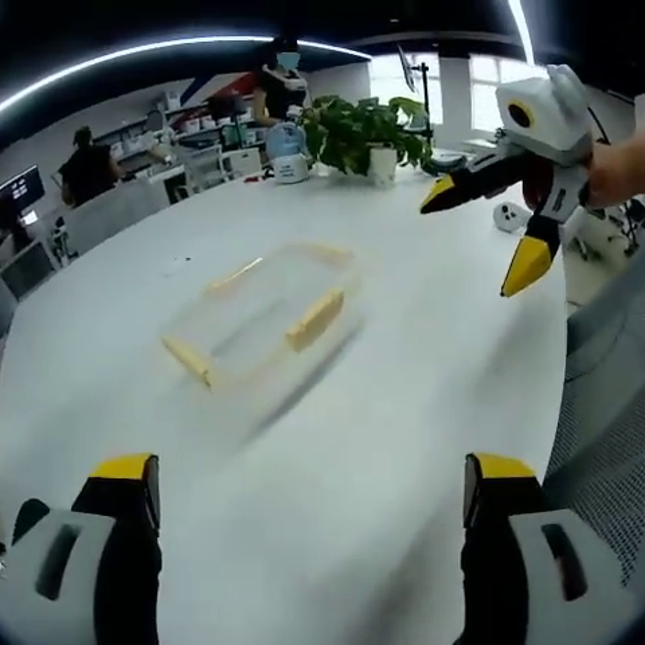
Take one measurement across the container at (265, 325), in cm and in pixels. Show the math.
Actual size ≈ 12.6 cm
Edge pixels: (229, 275), (317, 368)
Apparent size = √((317 - 229)² + (368 - 275)²) = 128 px
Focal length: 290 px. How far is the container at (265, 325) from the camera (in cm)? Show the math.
Depth = focal length · actual size / apparent size = 290 · 12.6 / 128 = 28.5 cm
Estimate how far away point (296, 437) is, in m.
0.211
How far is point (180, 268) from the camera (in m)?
0.461
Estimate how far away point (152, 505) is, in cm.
6.8
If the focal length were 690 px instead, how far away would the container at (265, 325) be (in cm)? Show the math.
Depth = focal length · actual size / apparent size = 690 · 12.6 / 128 = 67.9 cm
